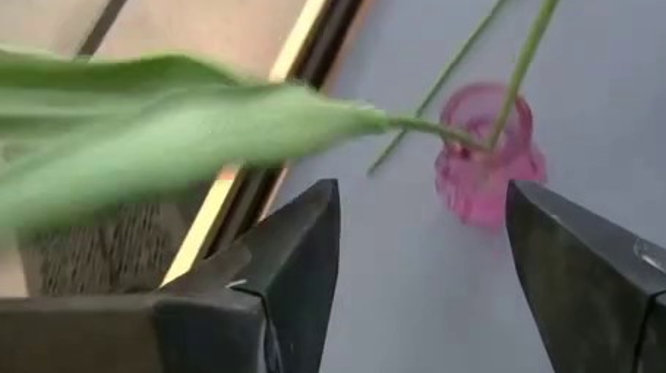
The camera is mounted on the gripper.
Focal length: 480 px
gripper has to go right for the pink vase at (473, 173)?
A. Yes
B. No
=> A. Yes
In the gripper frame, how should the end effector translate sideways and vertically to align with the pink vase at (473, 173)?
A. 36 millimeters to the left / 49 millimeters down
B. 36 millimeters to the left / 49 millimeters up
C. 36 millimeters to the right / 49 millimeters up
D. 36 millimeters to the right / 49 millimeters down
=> D. 36 millimeters to the right / 49 millimeters down
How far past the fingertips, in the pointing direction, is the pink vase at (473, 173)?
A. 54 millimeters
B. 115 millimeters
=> B. 115 millimeters
